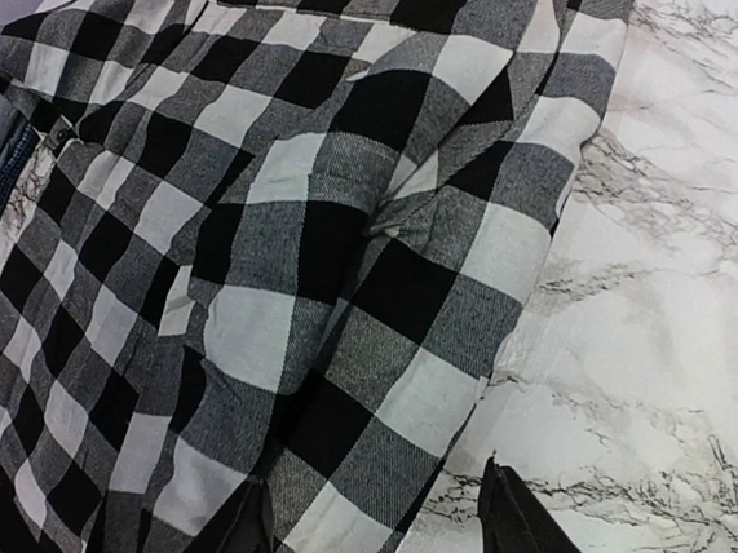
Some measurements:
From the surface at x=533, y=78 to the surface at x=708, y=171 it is 4.3 inches.
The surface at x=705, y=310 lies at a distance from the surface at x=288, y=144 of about 8.6 inches.
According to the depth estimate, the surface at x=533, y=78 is 7.9 inches from the camera.
